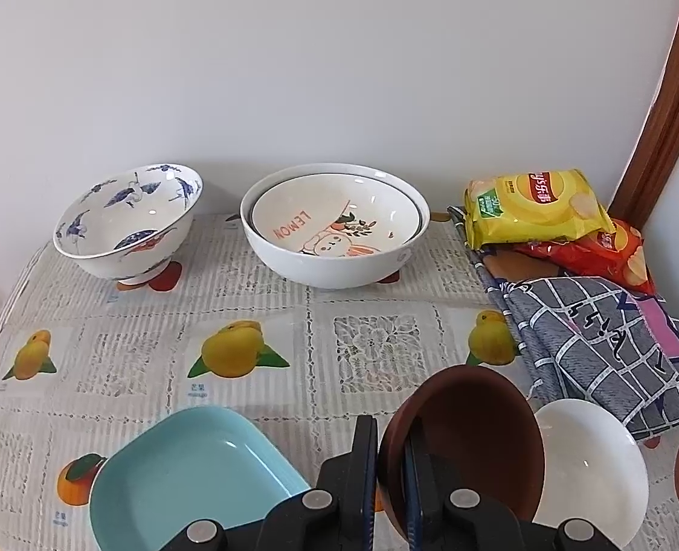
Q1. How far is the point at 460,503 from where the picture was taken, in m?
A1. 0.064 m

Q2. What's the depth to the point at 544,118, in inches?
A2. 17.8 in

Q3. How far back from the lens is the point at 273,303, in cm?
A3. 36.3 cm

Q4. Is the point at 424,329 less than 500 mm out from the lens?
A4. yes

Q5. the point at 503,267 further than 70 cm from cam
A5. no

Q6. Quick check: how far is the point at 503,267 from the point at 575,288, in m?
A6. 0.095 m

